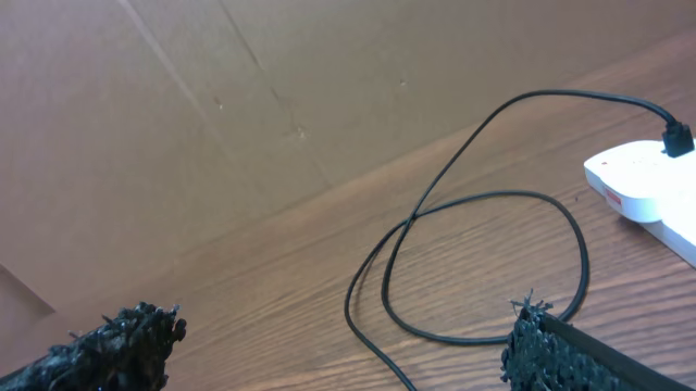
**Give the straight-line distance between the plug and the tool tip.**
276 mm

**gripper has to go left to reach the power strip at (644,179)?**
no

**After going 370 mm forward, am I still short of the power strip at (644,179)?**
no

